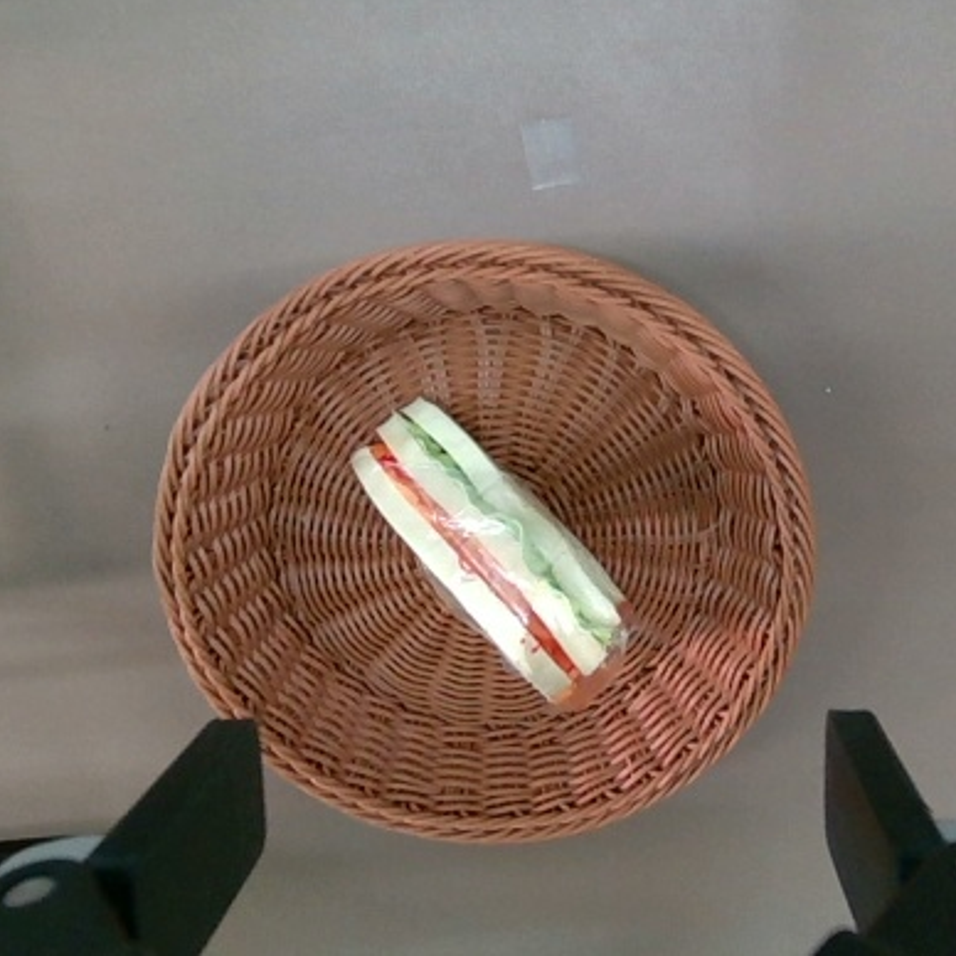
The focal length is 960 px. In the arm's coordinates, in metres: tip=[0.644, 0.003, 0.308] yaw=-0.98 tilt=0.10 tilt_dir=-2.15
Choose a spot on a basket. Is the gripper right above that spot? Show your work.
Basket: pixel (597, 388)
Where the gripper would land: (554, 331)
Error right in the picture ≈ 0.020 m
Error up in the picture ≈ -0.028 m
Picture right, in the arm's axes = (cos(yaw), sin(yaw)) = (cos(-0.98), sin(-0.98)) = (0.557, -0.830)
Picture up, in the arm's axes = (-sin(yaw), cos(yaw)) = (0.830, 0.557)
Move = error right · picture right + error up · picture up = 0.020 · (0.557, -0.830) + (-0.028) · (0.830, 0.557) = (-0.012, -0.032) m
Goal = tip + move = (0.644, 0.003) + (-0.012, -0.032) = (0.632, -0.029) m
Distance to move = √((-0.012)² + (-0.032)²) = 0.034 m
Lined up (within 0.02 m)? 0.034 ≥ 0.02, so no
